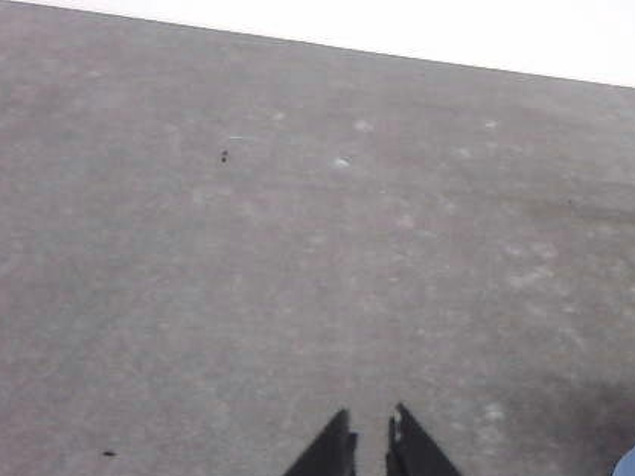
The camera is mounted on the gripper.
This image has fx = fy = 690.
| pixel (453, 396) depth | 0.294m |
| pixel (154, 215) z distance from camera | 0.393m |
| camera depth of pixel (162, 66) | 0.604m |
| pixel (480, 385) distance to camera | 0.301m |
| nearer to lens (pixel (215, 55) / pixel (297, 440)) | pixel (297, 440) |
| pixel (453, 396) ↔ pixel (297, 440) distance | 0.073m |
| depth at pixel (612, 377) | 0.315m |
